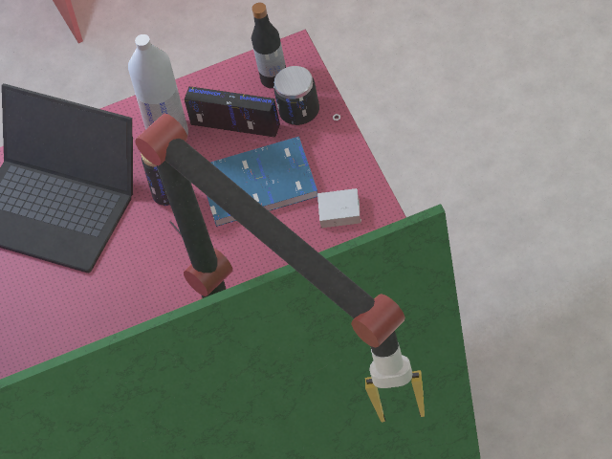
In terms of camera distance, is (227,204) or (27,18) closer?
(227,204)

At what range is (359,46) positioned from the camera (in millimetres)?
6835

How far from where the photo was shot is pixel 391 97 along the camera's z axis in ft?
22.05

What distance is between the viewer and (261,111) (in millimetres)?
5473

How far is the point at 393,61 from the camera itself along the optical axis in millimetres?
6790

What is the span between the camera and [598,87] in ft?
21.83

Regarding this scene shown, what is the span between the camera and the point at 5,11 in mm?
7066

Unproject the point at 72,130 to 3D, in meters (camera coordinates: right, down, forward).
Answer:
(-0.488, -0.207, 5.458)

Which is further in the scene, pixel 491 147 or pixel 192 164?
pixel 491 147

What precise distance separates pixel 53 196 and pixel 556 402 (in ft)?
4.47

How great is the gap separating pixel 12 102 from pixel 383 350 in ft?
3.76

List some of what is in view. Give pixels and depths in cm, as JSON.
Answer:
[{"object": "box", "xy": [232, 111], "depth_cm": 550.2}, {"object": "bottle", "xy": [154, 83], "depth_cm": 537.9}]

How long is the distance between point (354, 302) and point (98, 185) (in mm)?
947

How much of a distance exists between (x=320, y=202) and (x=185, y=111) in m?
0.42

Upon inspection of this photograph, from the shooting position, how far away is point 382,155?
6614 mm

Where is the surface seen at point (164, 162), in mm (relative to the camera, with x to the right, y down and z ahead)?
(-262, -125, 4864)

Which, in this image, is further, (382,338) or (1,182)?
(1,182)

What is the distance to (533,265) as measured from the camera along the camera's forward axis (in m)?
6.36
